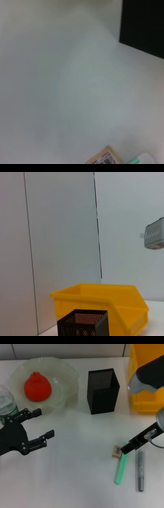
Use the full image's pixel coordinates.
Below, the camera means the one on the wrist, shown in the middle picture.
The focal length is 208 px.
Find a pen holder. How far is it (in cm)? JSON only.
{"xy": [83, 324], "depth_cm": 34.0}
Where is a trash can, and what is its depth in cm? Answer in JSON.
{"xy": [104, 305], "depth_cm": 46.2}
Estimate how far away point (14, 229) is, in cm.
52.9
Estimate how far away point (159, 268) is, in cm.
82.6
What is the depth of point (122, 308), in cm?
57.4
